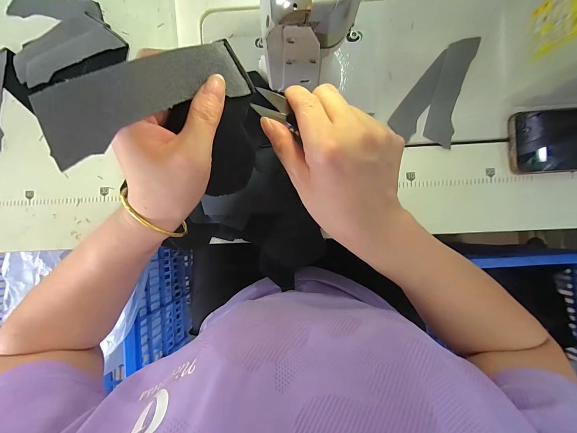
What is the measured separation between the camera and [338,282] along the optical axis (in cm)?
41.3

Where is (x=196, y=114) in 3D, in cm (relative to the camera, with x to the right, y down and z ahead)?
(-6.2, -6.8, 18.3)

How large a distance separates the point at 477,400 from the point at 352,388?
0.080 meters

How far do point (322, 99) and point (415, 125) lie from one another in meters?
0.208

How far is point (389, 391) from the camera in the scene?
0.168 meters

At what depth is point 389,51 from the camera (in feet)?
1.129

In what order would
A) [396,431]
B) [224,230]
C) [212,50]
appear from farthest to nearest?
[224,230] > [212,50] > [396,431]

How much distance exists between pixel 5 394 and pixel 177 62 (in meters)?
0.271

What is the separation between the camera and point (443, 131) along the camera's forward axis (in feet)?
1.140

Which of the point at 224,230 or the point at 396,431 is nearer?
the point at 396,431

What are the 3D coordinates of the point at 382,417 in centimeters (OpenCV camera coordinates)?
(5.4, 11.7, 15.9)

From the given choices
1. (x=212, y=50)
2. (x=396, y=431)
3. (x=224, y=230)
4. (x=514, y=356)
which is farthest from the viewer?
(x=224, y=230)

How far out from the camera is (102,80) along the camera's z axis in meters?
0.149

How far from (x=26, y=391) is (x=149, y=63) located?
25.6 cm

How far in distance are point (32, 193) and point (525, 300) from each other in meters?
1.167

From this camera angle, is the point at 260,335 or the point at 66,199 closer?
the point at 260,335

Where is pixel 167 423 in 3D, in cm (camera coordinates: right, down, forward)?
(-6.9, 11.9, 15.7)

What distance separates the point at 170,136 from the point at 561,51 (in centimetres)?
37.2

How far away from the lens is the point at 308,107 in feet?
0.618

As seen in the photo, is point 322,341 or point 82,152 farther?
point 322,341

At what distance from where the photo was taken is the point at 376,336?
196mm

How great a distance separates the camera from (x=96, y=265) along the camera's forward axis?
0.728ft

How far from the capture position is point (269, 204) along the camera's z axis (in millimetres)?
321
